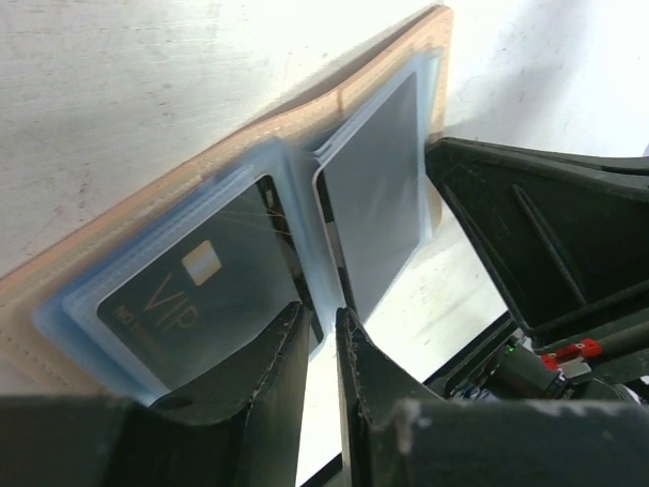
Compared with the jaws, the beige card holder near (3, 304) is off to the left.
